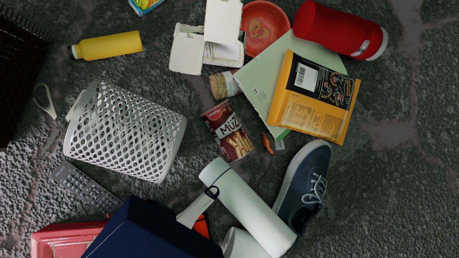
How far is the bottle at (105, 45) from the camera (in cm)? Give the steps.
Endpoints: (68, 54), (141, 41)
Physical span ≈ 15.3 cm
Span in the image = √((141 − 68)² + (54 − 41)²) = 74 px
Focal length ≈ 330 px
Distance = focal length × physical span ÷ span in the image = 330 × 15.3 ÷ 74 = 68.2 cm
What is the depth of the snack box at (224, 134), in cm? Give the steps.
Endpoints: (213, 106), (243, 157)
Physical span ≈ 12.5 cm
Span in the image = √((243 − 213)² + (157 − 106)²) = 59 px
Distance = focal length × physical span ÷ span in the image = 330 × 12.5 ÷ 59 = 69.9 cm
